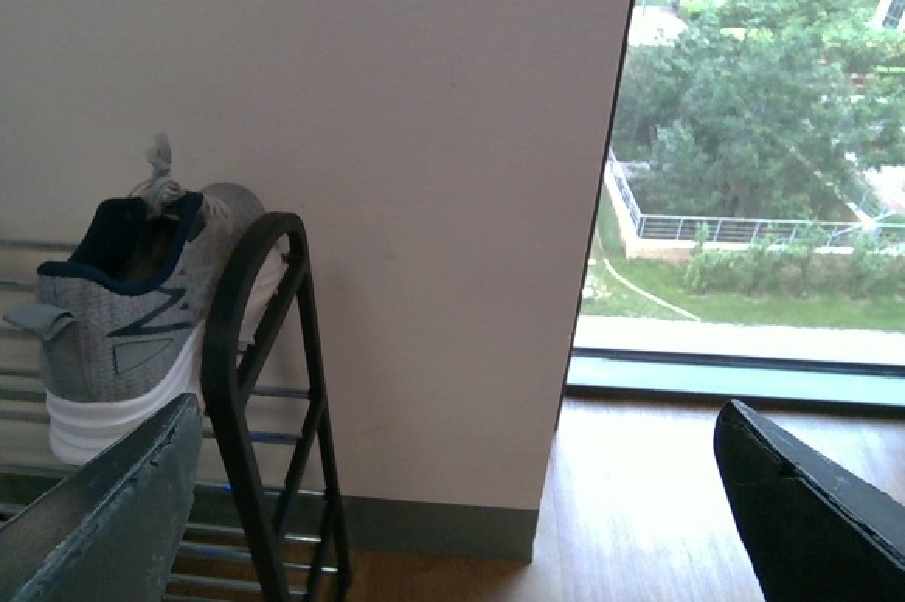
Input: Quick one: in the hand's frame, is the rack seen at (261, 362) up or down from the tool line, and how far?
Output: 6.9 inches down
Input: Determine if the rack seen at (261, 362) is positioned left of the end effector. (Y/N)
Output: Y
